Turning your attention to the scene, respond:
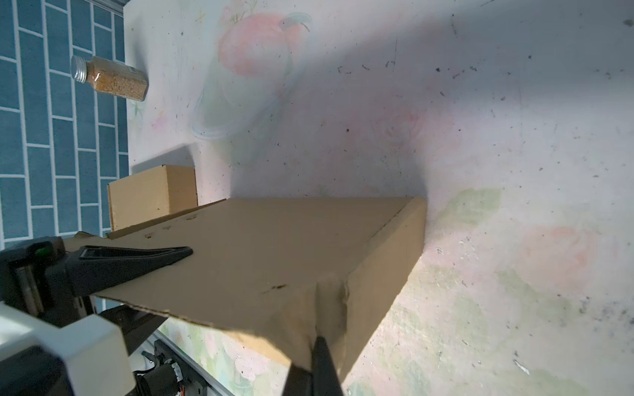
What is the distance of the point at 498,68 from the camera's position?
207mm

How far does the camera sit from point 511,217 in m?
0.204

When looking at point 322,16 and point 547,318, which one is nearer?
point 547,318

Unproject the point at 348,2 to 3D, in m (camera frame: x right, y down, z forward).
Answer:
(0.033, -0.195, 0.277)

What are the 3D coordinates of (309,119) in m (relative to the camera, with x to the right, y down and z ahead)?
(-0.009, -0.088, 0.309)

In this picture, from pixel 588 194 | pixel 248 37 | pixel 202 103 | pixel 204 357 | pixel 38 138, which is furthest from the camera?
pixel 38 138

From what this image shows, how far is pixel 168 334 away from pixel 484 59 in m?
0.691

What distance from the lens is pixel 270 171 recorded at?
13.75 inches

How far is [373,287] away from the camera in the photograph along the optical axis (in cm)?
13.7

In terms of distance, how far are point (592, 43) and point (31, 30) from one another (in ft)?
2.932

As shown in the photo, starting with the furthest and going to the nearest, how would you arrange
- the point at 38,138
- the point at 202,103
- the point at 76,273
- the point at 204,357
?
1. the point at 38,138
2. the point at 204,357
3. the point at 202,103
4. the point at 76,273

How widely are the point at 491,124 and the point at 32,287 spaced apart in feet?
1.083

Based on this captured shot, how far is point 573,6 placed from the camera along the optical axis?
184 mm

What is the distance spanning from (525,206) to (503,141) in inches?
1.95

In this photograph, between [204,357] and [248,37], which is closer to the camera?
[248,37]

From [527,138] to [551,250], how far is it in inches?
3.12

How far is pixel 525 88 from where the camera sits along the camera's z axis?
0.651ft

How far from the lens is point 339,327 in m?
0.107

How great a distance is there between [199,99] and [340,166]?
0.305 meters

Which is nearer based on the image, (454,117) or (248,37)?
(454,117)

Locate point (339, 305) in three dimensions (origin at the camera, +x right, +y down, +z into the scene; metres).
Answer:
(0.009, 0.043, 0.107)

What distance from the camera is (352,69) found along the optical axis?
10.89 inches

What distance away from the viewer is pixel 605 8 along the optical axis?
6.92 inches
